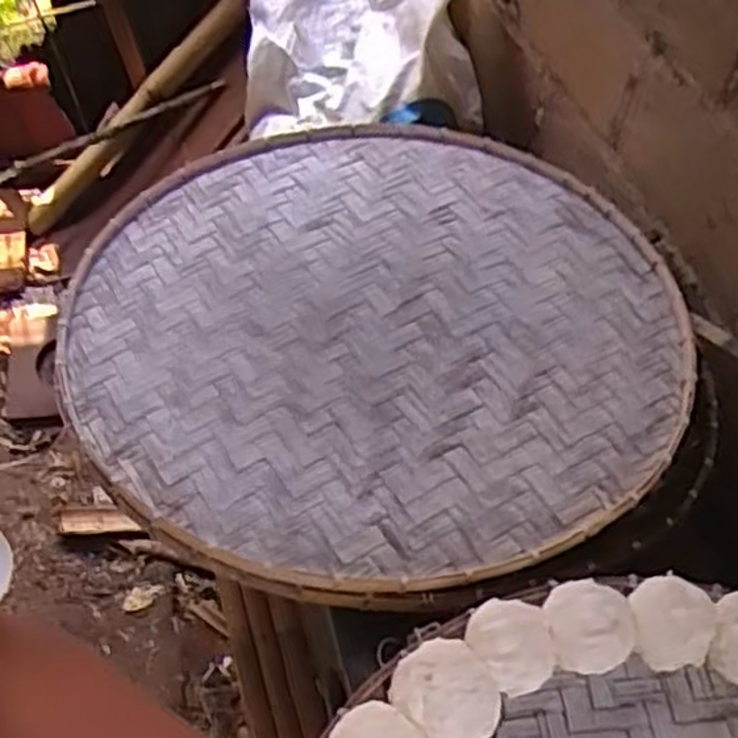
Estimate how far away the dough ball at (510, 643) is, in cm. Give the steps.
Endpoints: (482, 604), (541, 687)
True span ≈ 9.3 cm
Apparent span = √((541 − 482)² + (687 − 604)²) = 102 px
Focal length ≈ 890 px
Depth = focal length × true span / apparent span = 890 × 9.3 / 102 = 81.1 cm
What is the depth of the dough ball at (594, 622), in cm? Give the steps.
Endpoints: (589, 579), (589, 675)
True span ≈ 8.9 cm
Apparent span = 675 − 579 = 96 px
Depth = focal length × true span / apparent span = 890 × 8.9 / 96 = 82.5 cm
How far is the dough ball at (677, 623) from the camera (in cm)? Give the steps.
Endpoints: (671, 575), (671, 672)
True span ≈ 9.1 cm
Apparent span = 672 − 575 = 97 px
Depth = focal length × true span / apparent span = 890 × 9.1 / 97 = 83.5 cm
